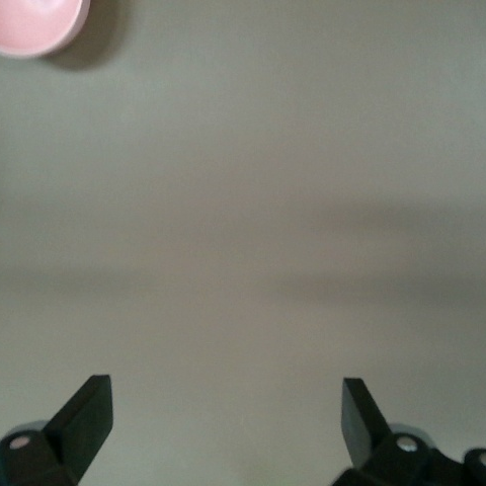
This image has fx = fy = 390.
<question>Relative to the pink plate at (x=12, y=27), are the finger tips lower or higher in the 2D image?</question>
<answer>Lower</answer>
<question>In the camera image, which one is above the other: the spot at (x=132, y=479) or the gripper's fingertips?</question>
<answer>The gripper's fingertips</answer>
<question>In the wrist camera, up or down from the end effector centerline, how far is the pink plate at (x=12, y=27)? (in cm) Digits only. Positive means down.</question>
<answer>-25.3</answer>
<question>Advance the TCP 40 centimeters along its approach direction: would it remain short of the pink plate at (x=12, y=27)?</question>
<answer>Nope</answer>
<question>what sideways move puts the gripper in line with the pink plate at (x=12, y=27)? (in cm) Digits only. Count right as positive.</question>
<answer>-23.7</answer>
